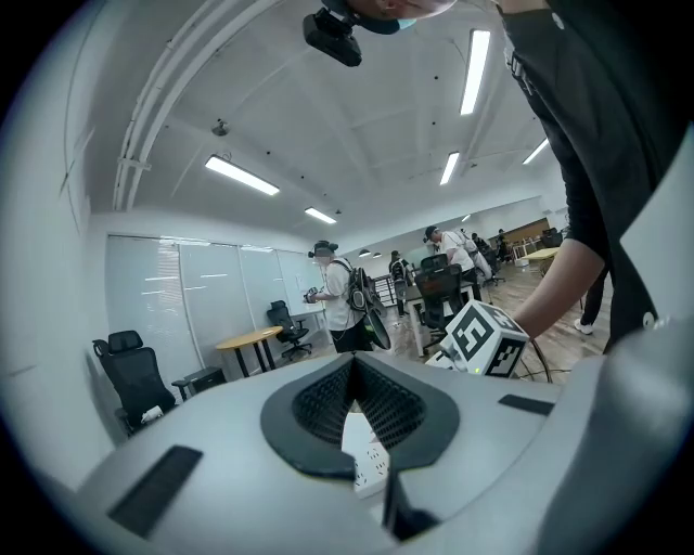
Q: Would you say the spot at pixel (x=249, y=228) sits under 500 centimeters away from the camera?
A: Yes.
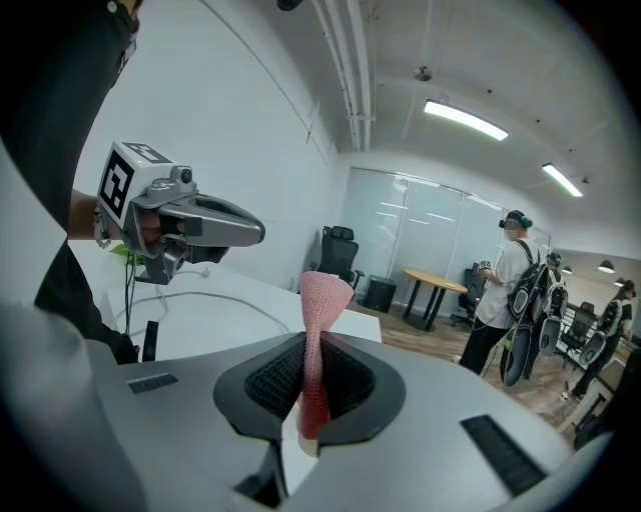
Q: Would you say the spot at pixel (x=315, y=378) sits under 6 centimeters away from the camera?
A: No.
